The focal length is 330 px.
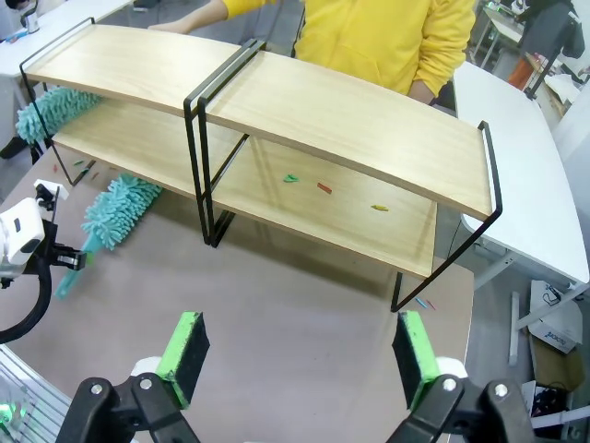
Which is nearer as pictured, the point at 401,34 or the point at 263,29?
the point at 401,34

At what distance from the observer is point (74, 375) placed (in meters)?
0.482

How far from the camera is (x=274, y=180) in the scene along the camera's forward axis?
58.3 centimetres

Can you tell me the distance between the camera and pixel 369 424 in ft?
1.712

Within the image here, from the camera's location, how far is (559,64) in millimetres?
1758

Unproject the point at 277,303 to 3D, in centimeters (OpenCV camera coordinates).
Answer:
(-3.3, 14.3, 62.8)

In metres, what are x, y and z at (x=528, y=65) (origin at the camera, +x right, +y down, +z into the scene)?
(1.929, -1.341, 2.019)

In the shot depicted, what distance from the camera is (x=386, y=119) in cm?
43.5

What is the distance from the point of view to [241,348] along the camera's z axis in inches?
22.47

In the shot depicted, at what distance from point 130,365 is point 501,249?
1.831m

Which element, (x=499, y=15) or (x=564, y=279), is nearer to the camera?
(x=564, y=279)

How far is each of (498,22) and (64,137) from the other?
3825 millimetres

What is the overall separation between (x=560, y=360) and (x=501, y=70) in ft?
8.794

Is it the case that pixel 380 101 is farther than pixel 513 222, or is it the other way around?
pixel 513 222

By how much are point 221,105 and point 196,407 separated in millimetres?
483

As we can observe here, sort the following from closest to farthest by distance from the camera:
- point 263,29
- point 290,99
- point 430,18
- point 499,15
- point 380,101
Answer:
1. point 290,99
2. point 380,101
3. point 430,18
4. point 263,29
5. point 499,15

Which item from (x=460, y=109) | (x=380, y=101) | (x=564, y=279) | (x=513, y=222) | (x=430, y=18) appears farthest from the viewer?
(x=564, y=279)

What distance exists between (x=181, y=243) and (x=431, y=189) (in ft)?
1.645

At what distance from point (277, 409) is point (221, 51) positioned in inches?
24.06

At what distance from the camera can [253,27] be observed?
8.510ft

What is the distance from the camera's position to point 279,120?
39.9 centimetres

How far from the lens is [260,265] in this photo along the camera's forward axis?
0.665 meters

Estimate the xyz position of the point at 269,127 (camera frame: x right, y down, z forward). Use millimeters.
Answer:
(-31, -121, 389)
